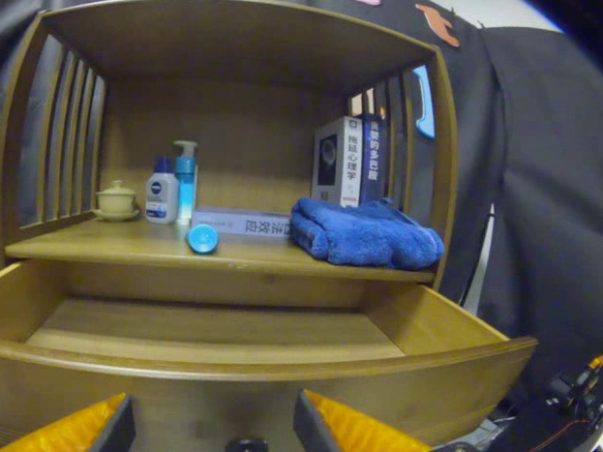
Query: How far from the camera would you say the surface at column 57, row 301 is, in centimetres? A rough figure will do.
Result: About 34 centimetres.
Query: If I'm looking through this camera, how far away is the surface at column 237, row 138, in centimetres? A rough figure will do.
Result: About 65 centimetres.
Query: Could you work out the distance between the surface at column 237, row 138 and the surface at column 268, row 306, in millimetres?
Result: About 407 millimetres.
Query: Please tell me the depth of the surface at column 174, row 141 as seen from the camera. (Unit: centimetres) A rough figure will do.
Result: About 58 centimetres.
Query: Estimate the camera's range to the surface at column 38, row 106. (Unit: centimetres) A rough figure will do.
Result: About 50 centimetres.
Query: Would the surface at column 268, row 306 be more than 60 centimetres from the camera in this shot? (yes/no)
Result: No.
